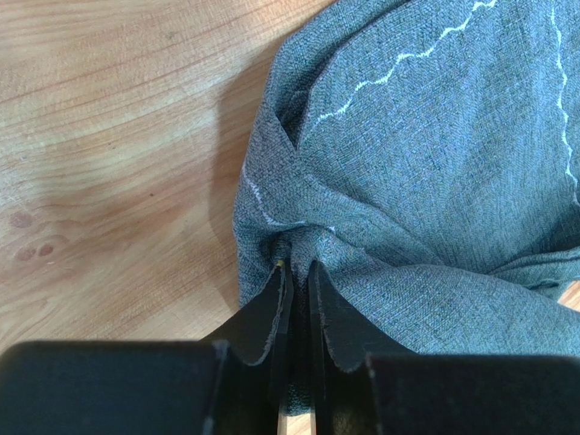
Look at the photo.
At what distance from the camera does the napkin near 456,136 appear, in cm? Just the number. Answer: 18.2
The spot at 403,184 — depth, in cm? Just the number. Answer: 17.7
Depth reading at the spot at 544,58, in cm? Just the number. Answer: 18.9
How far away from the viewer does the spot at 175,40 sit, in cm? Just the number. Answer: 12.3
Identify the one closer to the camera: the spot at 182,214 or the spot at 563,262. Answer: spot at 182,214
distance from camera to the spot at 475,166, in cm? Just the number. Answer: 19.3
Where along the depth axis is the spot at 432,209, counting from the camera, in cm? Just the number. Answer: 18.9
